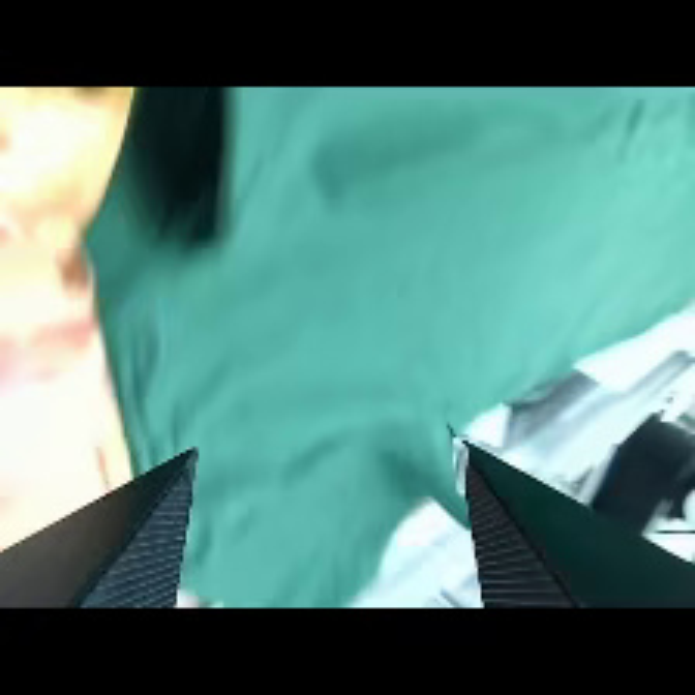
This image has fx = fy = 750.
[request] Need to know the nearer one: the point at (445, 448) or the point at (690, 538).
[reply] point at (445, 448)
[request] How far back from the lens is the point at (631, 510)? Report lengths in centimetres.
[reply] 81.1
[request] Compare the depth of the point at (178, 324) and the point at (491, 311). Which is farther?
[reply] point at (491, 311)
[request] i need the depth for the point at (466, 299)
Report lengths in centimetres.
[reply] 38.8
